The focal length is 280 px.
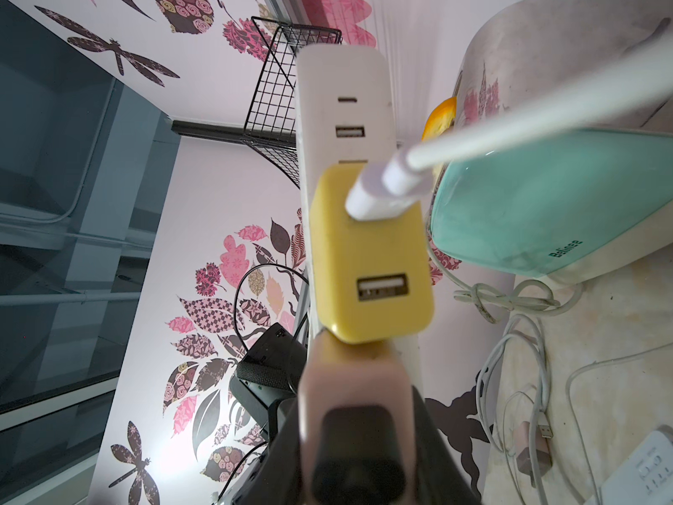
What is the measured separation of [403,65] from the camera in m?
0.425

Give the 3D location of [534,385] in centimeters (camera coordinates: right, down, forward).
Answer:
(29.2, 18.2, 40.4)

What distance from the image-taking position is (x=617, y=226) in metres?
0.222

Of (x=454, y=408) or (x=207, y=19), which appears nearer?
(x=207, y=19)

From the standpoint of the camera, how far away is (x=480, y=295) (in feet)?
1.022

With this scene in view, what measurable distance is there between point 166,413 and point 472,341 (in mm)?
790

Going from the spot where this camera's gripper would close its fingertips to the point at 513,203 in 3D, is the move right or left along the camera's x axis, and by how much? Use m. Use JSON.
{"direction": "right", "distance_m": 0.154}

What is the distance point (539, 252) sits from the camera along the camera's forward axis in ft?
0.975

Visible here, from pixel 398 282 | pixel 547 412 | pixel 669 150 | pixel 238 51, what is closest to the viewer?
pixel 398 282

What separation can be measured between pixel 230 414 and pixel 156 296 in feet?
1.179

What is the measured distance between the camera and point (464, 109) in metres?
0.251

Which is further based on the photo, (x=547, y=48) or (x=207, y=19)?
(x=207, y=19)

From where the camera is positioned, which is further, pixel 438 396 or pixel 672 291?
pixel 438 396

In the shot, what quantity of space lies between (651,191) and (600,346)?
175mm

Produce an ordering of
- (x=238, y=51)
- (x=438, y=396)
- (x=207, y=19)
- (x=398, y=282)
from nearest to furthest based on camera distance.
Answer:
(x=398, y=282) < (x=207, y=19) < (x=238, y=51) < (x=438, y=396)

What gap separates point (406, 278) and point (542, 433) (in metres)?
0.436

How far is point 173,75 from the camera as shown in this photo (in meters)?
0.612

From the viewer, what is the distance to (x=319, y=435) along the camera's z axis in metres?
0.063

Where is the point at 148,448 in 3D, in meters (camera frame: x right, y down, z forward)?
(-0.485, 0.474, 0.780)

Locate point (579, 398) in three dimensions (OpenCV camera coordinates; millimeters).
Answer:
(272, 152, 305)

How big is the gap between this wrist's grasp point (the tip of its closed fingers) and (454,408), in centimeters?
64.7

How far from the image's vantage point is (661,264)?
8.97 inches

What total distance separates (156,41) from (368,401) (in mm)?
681

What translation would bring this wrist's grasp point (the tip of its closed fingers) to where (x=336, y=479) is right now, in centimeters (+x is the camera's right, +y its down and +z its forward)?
(-0.6, -0.5, -3.8)

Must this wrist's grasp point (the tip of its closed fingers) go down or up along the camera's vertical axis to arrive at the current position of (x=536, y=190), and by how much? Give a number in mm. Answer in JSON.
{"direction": "up", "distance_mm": 95}

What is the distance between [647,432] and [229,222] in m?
0.810

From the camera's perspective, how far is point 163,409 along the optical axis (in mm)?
780
